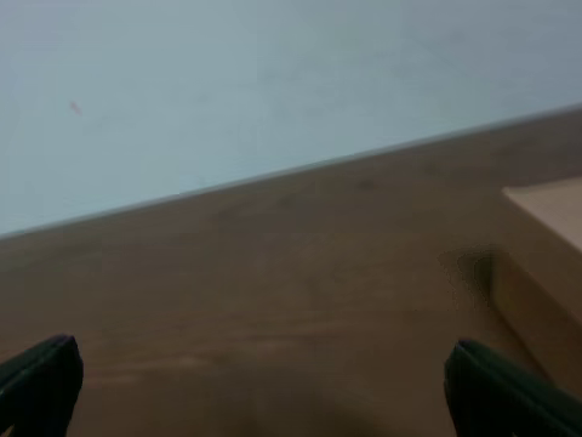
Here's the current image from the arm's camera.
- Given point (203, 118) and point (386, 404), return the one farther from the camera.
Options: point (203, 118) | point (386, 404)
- point (203, 118)
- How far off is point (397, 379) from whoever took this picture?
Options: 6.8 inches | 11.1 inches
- 11.1 inches
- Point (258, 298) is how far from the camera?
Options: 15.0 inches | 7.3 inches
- 15.0 inches
